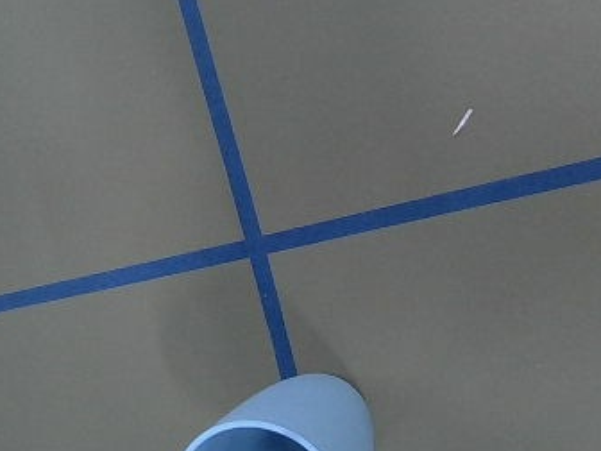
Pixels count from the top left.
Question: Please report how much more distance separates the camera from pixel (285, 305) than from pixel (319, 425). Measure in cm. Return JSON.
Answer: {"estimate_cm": 8.6}

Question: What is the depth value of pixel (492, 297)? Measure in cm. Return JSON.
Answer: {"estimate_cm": 40.7}

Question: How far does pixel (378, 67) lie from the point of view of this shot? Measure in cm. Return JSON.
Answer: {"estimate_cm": 40.8}

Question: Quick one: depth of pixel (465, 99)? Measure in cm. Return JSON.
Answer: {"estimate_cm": 39.8}

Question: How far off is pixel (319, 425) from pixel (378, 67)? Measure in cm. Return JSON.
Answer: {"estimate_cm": 17.5}

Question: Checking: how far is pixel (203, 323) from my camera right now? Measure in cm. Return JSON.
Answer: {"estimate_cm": 45.6}

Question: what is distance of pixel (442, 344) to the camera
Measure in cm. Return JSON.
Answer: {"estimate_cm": 41.8}

